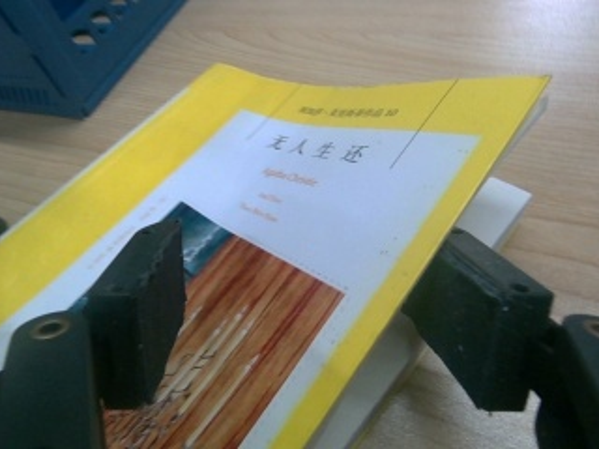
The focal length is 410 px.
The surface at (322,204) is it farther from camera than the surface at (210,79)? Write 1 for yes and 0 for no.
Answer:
0
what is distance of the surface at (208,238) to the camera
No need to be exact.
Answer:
4 in
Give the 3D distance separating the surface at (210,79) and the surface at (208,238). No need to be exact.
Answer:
4 in
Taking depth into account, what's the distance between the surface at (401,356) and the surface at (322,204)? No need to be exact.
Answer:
2 in
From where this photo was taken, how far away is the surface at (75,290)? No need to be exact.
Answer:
5 in
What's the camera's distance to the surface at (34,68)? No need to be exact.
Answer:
7 in
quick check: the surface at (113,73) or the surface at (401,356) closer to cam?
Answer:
the surface at (401,356)
